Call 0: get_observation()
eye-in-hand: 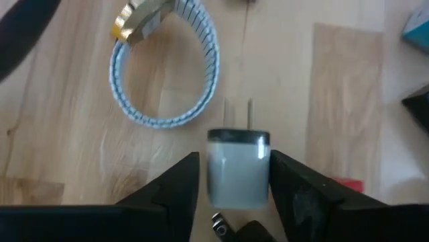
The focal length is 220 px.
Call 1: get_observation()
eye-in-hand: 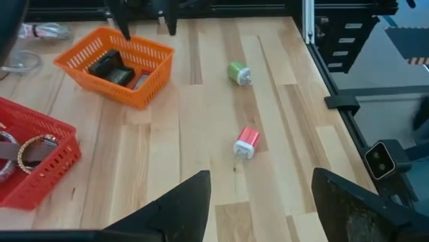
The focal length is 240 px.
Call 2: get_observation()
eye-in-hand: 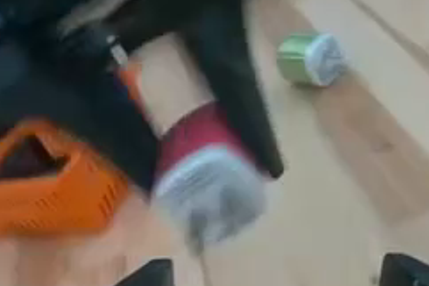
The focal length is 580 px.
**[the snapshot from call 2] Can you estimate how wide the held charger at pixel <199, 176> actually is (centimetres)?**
To fit around the held charger at pixel <199, 176>, the fingers should spread 2.9cm.

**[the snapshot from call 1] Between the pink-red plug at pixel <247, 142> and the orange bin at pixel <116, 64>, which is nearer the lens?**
Comparing the orange bin at pixel <116, 64> with the pink-red plug at pixel <247, 142>, the nearer to the camera is the pink-red plug.

